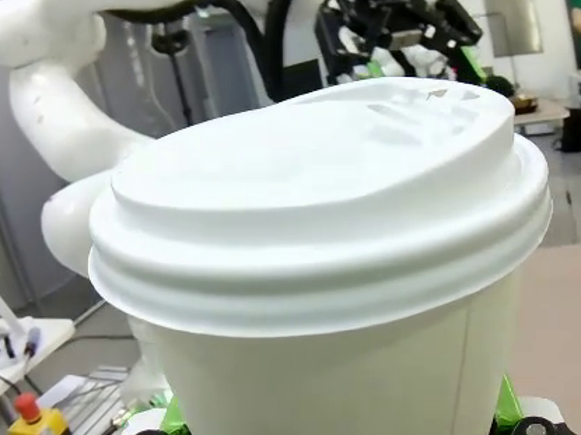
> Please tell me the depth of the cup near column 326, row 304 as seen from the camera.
0.06 meters
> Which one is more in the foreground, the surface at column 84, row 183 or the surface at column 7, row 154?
the surface at column 84, row 183
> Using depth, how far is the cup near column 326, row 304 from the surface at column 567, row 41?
6.38 meters
